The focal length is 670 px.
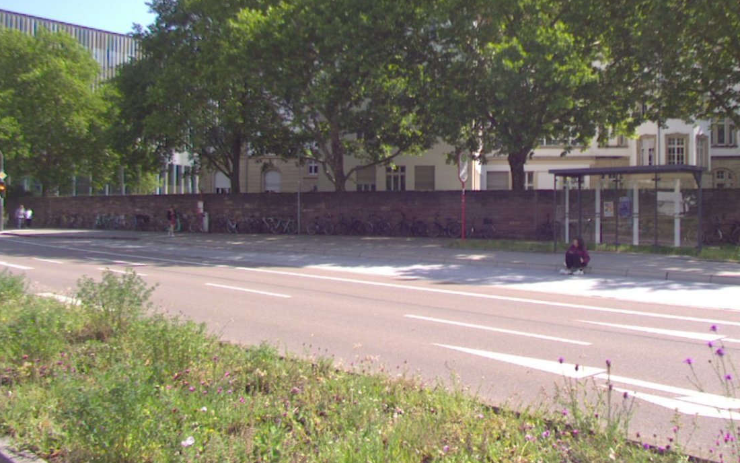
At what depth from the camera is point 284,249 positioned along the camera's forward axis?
26.5 metres

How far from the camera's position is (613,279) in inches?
597

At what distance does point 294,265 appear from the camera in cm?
2133

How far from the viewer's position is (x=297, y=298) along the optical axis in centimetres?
1182

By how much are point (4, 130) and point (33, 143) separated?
9.07ft

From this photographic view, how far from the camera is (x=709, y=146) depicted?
52836 mm

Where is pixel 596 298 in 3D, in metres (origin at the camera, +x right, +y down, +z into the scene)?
(4.32, 1.25, 12.46)

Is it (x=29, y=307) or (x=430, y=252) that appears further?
(x=430, y=252)

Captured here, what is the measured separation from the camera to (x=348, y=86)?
94.0ft

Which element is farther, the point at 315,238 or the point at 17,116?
the point at 17,116

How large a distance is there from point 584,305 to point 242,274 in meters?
9.50

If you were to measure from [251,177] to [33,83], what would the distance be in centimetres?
1795

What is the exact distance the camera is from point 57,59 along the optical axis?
5693cm

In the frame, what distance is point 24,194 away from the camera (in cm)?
5789

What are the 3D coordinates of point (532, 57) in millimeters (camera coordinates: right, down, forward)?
(5530, -5727, 22069)

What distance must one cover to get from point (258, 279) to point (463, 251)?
9039 millimetres

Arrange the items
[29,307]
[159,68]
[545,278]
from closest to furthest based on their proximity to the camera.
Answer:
[29,307]
[545,278]
[159,68]

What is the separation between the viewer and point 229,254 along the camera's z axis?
2671cm

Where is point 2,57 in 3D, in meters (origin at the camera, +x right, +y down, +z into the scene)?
(-30.25, -14.14, 59.11)

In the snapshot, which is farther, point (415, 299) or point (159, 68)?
point (159, 68)

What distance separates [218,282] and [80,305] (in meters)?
4.72

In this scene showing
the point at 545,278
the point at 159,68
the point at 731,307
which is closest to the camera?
the point at 731,307

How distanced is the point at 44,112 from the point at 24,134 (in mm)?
2896
